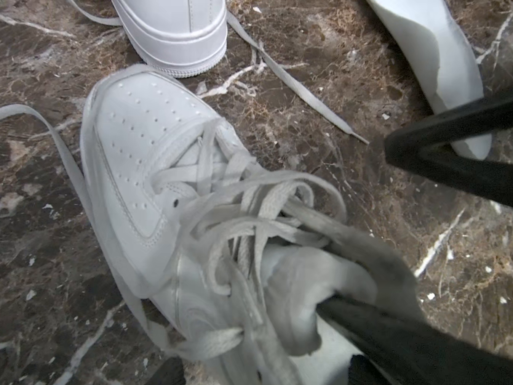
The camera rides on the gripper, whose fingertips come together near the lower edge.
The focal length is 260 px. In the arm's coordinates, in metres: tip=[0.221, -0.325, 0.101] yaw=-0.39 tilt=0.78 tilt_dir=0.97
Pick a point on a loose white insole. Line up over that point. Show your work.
Loose white insole: at (437, 52)
Going straight down, the gripper lands at: (236, 338)
Error right in the image ≈ 0.175 m
Error up in the image ≈ 0.229 m
Image right, in the arm's axes = (cos(yaw), sin(yaw)) = (cos(-0.39), sin(-0.39)) = (0.925, -0.380)
Image up, in the arm's axes = (-sin(yaw), cos(yaw)) = (0.380, 0.925)
Move = error right * image right + error up * image up = 0.175 * (0.925, -0.380) + 0.229 * (0.380, 0.925) = (0.249, 0.145) m
New position = tip + move = (0.221, -0.325) + (0.249, 0.145) = (0.470, -0.180) m
Distance to move = sqrt(0.249^2 + 0.145^2) = 0.288 m
Lined up before the move (within 0.02 m)? 0.288 >= 0.02, so no
